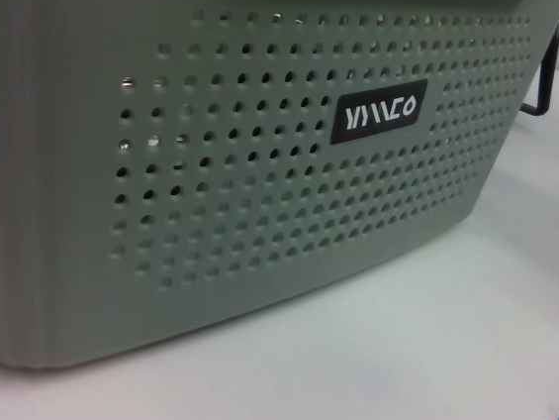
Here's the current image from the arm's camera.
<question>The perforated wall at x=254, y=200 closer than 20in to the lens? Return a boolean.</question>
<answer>True</answer>
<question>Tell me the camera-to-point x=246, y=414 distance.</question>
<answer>9.4in</answer>
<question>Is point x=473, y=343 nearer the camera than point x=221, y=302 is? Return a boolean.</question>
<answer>False</answer>
